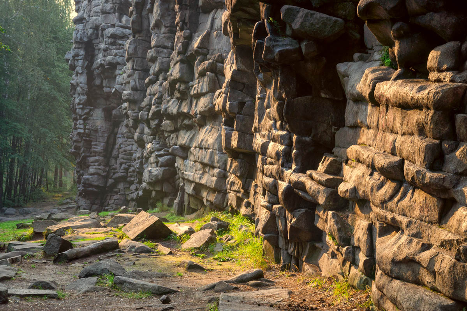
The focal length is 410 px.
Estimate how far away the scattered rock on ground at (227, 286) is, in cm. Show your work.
Endpoints: (213, 289), (238, 288)
True size ≈ 38.4 cm
Apparent size = √((238 − 213)² + (289 − 288)²) = 25 px
Distance from the camera = focal length × true size ÷ apparent size = 410 × 38.4 ÷ 25 = 629.8 cm
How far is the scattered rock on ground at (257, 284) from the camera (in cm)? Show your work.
Endpoints: (246, 283), (270, 284)
True size ≈ 37.7 cm
Apparent size = √((270 − 246)² + (284 − 283)²) = 24 px
Distance from the camera = focal length × true size ÷ apparent size = 410 × 37.7 ÷ 24 = 644.0 cm
